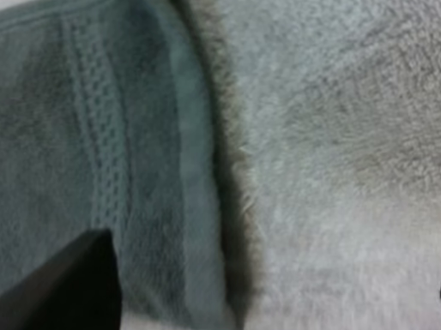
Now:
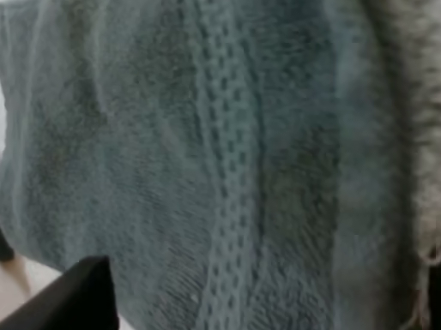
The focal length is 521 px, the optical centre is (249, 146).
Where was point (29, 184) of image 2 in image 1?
out of view
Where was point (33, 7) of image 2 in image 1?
out of view
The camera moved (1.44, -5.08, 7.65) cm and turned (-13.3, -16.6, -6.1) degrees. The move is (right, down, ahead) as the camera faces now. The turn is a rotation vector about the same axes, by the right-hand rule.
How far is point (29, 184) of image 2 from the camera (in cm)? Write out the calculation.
Match in image 1: out of view, so can't triangulate
Depth ≈ 23.4 cm
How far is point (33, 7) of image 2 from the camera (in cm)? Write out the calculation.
Match in image 1: out of view, so can't triangulate
Depth ≈ 24.0 cm
